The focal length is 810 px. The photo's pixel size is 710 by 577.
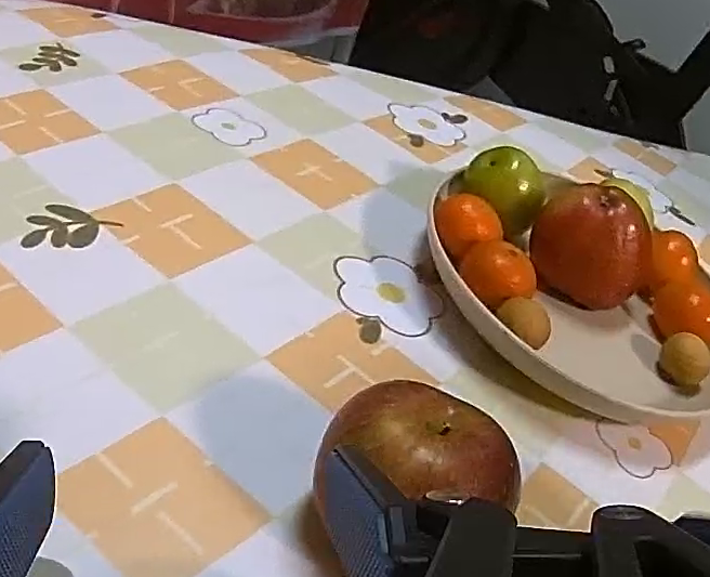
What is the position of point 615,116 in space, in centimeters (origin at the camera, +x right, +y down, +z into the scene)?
(46.5, -29.2, 135.0)

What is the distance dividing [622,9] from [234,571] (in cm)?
156.2

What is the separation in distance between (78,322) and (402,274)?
0.164 meters

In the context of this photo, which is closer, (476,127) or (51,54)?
(51,54)

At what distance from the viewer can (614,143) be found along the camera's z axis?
0.658 meters

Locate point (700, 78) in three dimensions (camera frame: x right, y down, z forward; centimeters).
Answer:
(59.3, -33.8, 124.1)

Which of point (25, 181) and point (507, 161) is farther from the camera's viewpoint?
point (507, 161)

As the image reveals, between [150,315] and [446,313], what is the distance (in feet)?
0.473

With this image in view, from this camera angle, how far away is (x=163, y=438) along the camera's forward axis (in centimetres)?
27.4

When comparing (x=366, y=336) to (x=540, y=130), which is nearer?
(x=366, y=336)

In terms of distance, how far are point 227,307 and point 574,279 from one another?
0.587 feet

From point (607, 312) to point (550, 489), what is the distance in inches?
5.54

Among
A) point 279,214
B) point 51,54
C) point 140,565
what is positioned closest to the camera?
point 140,565

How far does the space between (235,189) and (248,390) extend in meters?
0.138

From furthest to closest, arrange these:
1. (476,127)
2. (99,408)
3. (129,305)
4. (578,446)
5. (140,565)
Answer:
(476,127) > (578,446) > (129,305) > (99,408) > (140,565)

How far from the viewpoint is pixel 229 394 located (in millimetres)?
301

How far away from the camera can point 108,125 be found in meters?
0.417

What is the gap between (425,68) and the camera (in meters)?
1.544

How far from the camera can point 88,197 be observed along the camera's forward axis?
36.3cm

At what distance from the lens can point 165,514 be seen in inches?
9.84

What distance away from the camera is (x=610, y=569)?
85mm

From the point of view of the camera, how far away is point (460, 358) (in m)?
0.365

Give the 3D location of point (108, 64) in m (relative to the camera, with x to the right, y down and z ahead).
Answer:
(-0.150, -0.141, 0.475)
